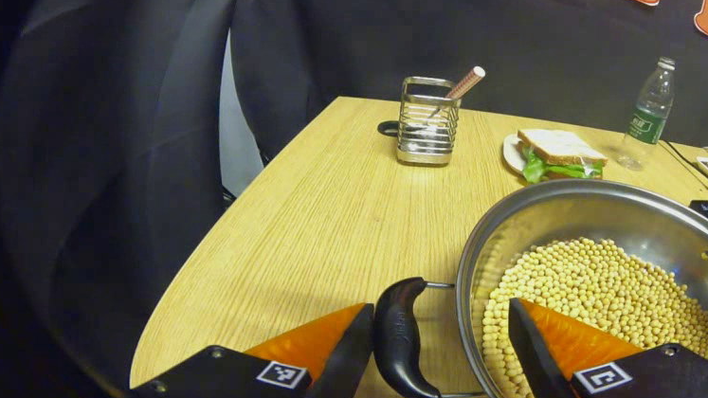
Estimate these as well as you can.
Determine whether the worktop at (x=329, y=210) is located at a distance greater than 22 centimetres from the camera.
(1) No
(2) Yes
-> (2)
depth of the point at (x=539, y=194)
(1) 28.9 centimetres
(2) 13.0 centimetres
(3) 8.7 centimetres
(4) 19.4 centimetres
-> (4)
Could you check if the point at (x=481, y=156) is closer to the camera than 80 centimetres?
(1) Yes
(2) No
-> (1)
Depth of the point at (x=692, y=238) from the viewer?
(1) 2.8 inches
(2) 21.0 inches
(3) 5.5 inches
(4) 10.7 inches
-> (3)
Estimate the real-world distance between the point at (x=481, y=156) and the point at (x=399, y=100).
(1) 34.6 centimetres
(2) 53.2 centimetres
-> (1)
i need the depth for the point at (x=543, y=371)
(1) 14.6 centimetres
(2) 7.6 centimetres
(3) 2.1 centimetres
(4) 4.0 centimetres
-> (2)
